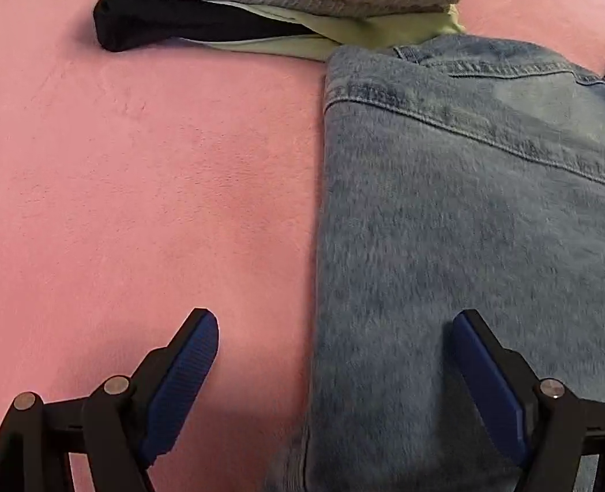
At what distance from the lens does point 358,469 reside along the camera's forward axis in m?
0.097

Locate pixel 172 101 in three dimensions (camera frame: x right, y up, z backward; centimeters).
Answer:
(-7.2, 7.6, -17.2)

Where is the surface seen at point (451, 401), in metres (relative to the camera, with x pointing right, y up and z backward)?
(0.050, -0.054, -0.105)

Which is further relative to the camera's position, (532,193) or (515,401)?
(532,193)

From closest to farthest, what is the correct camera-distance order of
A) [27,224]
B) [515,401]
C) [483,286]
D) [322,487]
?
[515,401] → [322,487] → [483,286] → [27,224]

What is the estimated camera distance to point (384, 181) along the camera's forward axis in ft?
0.433

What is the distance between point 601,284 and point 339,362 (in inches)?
5.07

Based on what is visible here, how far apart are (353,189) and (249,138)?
0.061 meters

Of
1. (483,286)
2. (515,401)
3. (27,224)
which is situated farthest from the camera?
(27,224)

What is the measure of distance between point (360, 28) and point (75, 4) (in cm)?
26.9

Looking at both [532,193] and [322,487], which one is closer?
[322,487]

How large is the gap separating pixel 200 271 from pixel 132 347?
0.042m

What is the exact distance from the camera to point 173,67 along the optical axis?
0.605 feet

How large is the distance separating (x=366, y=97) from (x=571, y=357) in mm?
145

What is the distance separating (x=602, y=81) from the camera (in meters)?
0.181

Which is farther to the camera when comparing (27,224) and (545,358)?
(27,224)

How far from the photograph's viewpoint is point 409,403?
0.104 meters

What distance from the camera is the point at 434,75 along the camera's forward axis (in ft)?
0.507

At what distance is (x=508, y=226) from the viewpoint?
0.427 feet

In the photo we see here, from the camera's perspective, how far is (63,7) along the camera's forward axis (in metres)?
0.221

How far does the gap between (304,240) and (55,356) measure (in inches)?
4.77

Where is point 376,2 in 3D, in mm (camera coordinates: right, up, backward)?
(40, 139, -166)

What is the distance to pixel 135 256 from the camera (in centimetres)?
13.8
